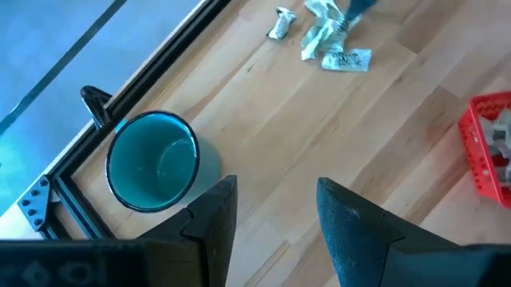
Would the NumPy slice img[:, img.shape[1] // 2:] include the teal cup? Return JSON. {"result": "no"}
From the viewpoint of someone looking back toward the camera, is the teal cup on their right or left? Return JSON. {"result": "right"}
